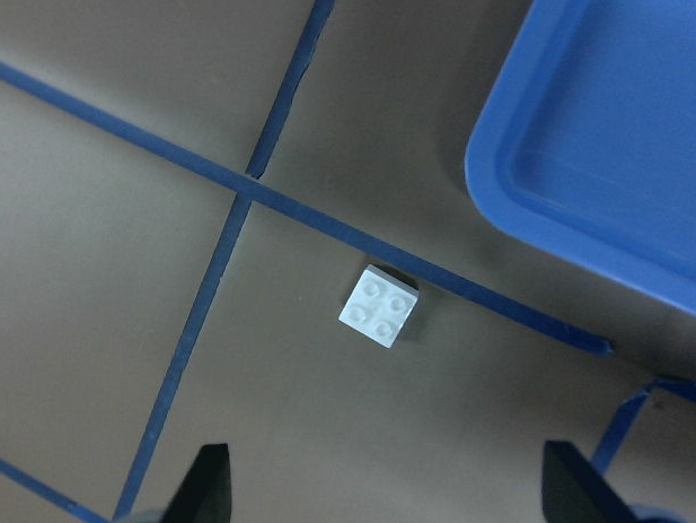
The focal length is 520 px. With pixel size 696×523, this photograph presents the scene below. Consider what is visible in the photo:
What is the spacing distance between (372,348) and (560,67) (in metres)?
0.177

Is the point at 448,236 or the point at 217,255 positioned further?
the point at 217,255

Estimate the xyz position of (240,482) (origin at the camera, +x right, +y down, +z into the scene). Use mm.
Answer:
(-66, 136, 322)

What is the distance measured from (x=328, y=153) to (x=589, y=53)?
0.140 m

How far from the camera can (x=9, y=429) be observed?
0.347m

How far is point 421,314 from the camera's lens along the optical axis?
290 mm

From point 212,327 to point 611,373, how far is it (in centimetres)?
22.5

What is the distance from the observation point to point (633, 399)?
276 millimetres

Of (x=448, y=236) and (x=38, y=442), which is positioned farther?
(x=38, y=442)

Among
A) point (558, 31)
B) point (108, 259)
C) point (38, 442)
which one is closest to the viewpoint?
point (558, 31)

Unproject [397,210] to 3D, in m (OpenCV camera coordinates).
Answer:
(0.027, -0.028, 0.285)

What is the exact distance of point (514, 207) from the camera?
0.243 meters

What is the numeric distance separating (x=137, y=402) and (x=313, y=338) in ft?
0.402

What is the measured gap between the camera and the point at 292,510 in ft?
1.045

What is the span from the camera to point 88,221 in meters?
0.318

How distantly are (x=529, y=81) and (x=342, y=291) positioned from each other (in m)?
0.144

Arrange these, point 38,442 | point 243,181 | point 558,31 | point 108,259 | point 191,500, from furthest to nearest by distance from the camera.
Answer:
point 38,442
point 108,259
point 243,181
point 558,31
point 191,500

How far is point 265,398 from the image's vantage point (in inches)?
12.30

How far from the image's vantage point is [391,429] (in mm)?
302

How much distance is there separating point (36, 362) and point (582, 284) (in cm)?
33.4

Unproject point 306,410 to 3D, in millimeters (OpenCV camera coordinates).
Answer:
(-25, 88, 309)

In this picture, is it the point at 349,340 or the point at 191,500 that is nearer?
the point at 191,500

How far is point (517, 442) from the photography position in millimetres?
290
